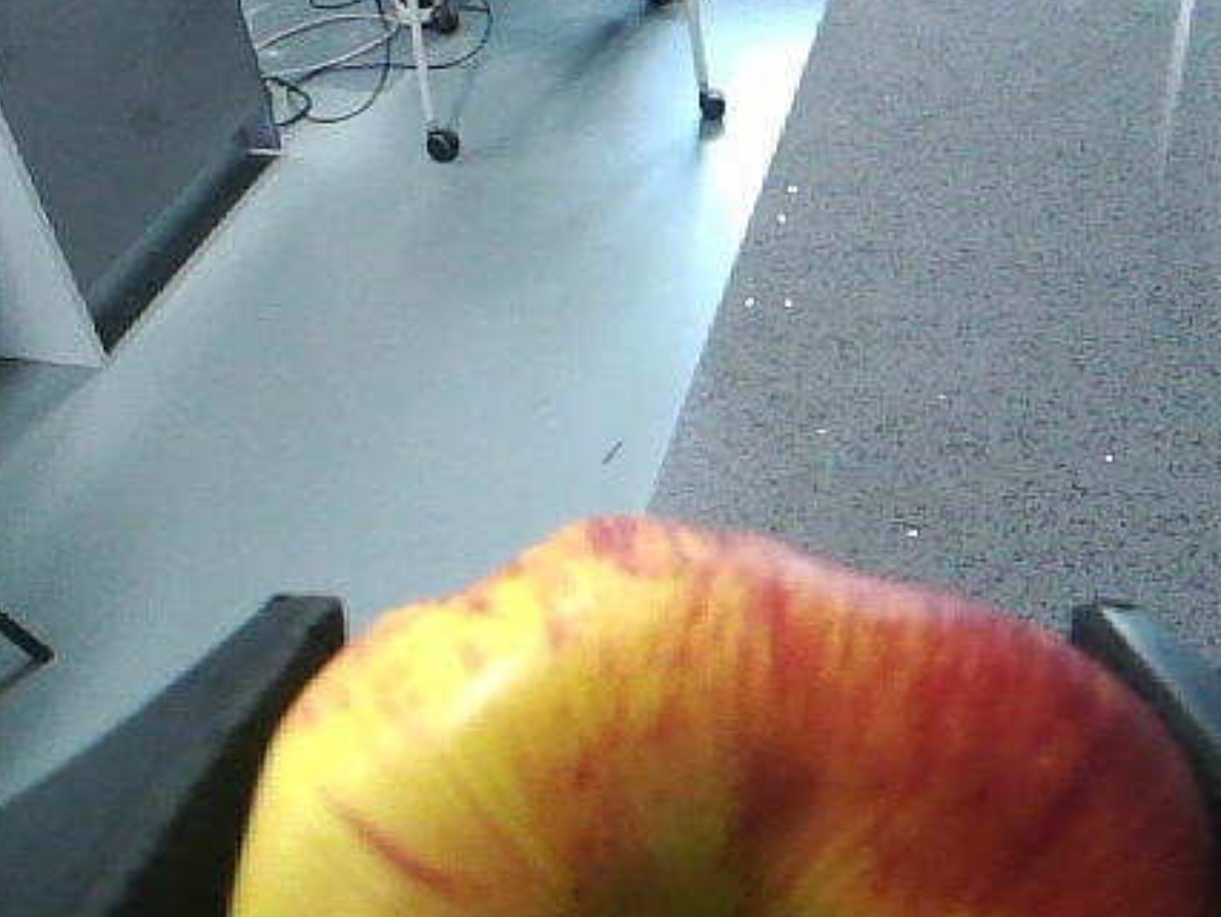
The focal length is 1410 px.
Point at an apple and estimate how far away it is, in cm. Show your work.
Pixel: (717, 826)
Edge pixels: (256, 799), (1199, 799)
Size in the image = 1199 - 256 = 943 px
True size: about 6.1 cm
Depth = focal length * true size / size in the image = 1410 * 6.1 / 943 = 9.1 cm
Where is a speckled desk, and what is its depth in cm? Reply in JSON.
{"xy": [1176, 222], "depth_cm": 84.8}
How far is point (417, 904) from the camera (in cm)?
8.3
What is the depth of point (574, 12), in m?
3.032
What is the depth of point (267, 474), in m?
1.966
